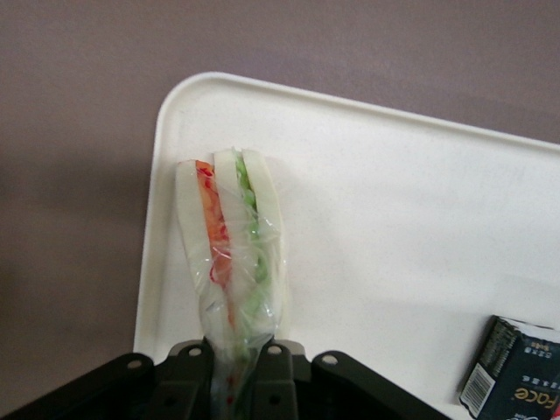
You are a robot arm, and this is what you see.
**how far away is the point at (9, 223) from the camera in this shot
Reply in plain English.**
The picture puts the point at (9, 223) at a depth of 213mm.

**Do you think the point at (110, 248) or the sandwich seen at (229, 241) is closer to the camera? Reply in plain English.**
The nearer to the camera, of the point at (110, 248) and the sandwich seen at (229, 241), is the sandwich seen at (229, 241).

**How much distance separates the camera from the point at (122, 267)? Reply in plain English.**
The camera is separated from the point at (122, 267) by 224mm.

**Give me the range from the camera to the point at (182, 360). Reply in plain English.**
The camera depth at the point at (182, 360) is 113mm.

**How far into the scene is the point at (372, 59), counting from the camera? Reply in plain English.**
The camera's distance to the point at (372, 59) comes out to 204mm.

